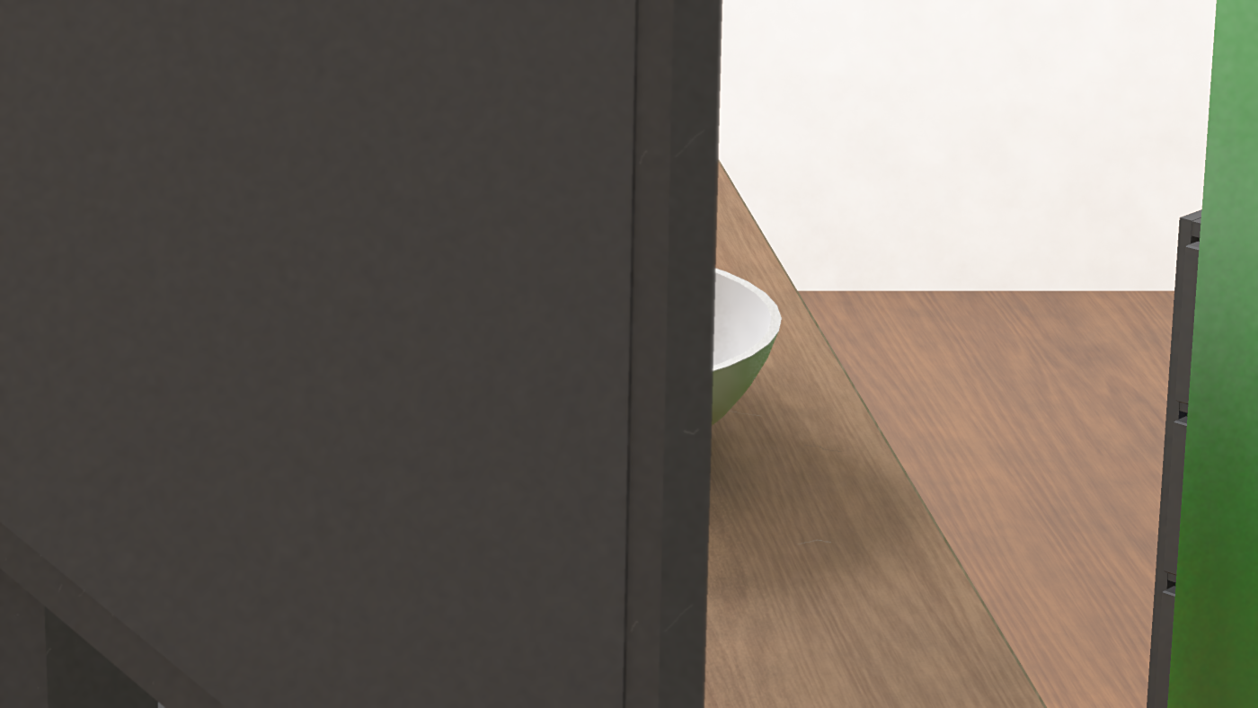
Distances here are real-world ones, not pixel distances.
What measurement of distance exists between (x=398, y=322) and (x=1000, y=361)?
3.032 meters

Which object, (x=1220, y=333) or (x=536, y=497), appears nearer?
(x=536, y=497)

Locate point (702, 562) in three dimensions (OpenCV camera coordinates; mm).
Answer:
(11, 30, 547)

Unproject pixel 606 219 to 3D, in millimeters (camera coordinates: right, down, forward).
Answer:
(-3, -19, 541)

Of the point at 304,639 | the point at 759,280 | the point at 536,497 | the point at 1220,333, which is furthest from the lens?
the point at 1220,333

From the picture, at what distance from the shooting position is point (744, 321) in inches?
45.11

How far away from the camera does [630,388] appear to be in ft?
1.781

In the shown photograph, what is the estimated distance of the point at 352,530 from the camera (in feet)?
2.060

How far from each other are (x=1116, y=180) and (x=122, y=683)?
10.025 feet

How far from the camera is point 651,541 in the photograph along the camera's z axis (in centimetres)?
54.5

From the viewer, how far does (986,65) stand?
3.740 m

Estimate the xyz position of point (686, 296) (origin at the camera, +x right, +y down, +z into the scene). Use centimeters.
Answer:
(0.8, -0.8, 53.2)

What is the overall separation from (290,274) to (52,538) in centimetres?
13.5

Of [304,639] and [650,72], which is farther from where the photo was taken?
[304,639]

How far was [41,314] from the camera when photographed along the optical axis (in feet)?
2.400

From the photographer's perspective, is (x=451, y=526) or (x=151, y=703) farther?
(x=151, y=703)

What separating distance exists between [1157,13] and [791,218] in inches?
16.29

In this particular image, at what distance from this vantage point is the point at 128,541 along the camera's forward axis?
712mm

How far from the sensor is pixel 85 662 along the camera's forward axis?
2.598 feet

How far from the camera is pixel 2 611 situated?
0.804 metres

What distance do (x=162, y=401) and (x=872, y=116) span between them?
10.138ft

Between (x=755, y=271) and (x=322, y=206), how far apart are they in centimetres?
69.0

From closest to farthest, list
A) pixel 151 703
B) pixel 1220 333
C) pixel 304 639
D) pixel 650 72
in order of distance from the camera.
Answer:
pixel 650 72
pixel 304 639
pixel 151 703
pixel 1220 333
